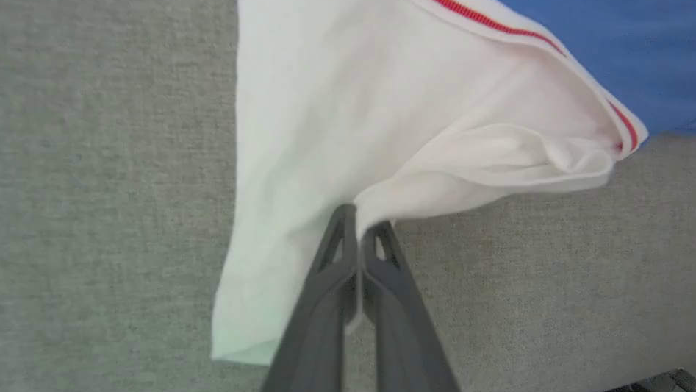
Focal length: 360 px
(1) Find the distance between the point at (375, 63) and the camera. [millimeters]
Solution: approx. 118 millimeters
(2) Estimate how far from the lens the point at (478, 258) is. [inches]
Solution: approx. 5.2 inches
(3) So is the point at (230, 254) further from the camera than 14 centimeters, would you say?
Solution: no
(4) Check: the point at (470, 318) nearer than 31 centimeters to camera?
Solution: yes
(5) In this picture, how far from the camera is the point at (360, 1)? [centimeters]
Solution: approx. 11.6 centimeters
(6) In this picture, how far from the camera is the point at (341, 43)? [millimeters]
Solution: approx. 114 millimeters
